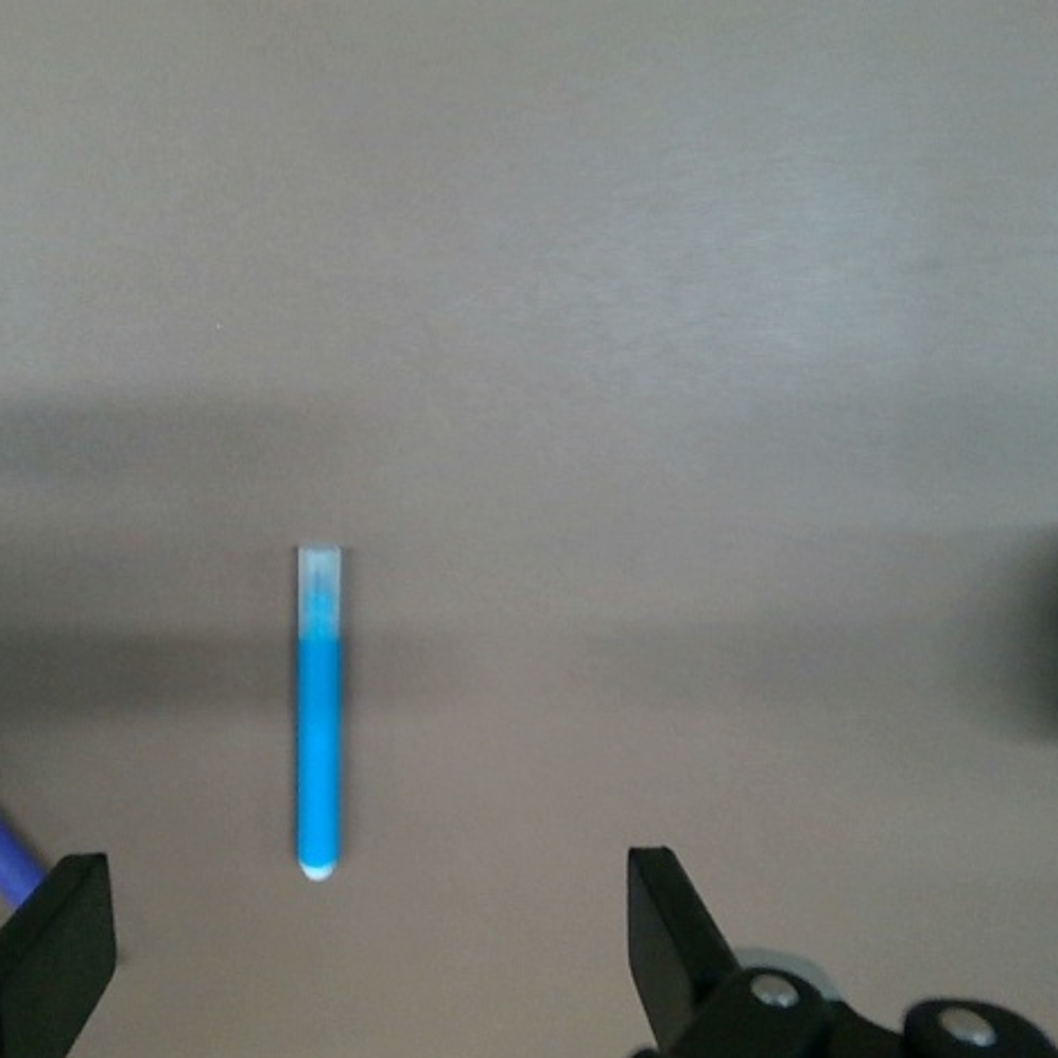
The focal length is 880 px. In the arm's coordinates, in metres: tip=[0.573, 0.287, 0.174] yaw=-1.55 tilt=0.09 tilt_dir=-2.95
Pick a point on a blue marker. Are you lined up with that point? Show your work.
Blue marker: at (317, 724)
Going straight down, the gripper lands at: (388, 611)
Offset right in the image ~ -0.028 m
Offset up in the image ~ -0.040 m
Image right, in the arm's axes = (cos(yaw), sin(yaw)) = (cos(-1.55), sin(-1.55)) = (0.021, -1.000)
Image up, in the arm's axes = (-sin(yaw), cos(yaw)) = (1.000, 0.021)
Move = offset right * image right + offset up * image up = -0.028 * (0.021, -1.000) + (-0.040) * (1.000, 0.021) = (-0.041, 0.027) m
Goal = tip + move = (0.573, 0.287) + (-0.041, 0.027) = (0.532, 0.314) m
Length of the move = sqrt((-0.041)**2 + 0.027**2) = 0.049 m
Lined up (within 0.02 m)? 0.049 >= 0.02, so no
